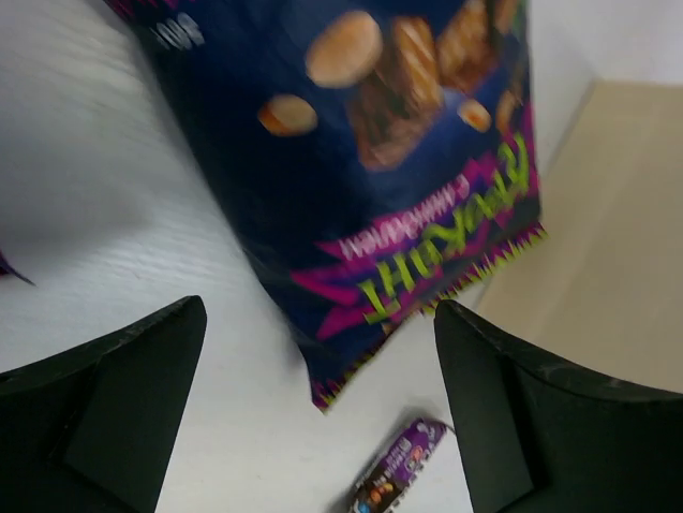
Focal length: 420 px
Work out how far the spot at pixel <104, 159> is from the camera's viewpoint.
15.4 cm
How far is the spot at pixel <212, 225> from where the picture was taken?
18.9 cm
Pick the farther one: the spot at pixel <224, 88> or the spot at pixel <213, 330>.
the spot at pixel <213, 330>
Camera-to-spot at pixel <551, 246> range?
33.0 cm
Depth estimate for the spot at pixel <277, 59>, please.
12.9 cm
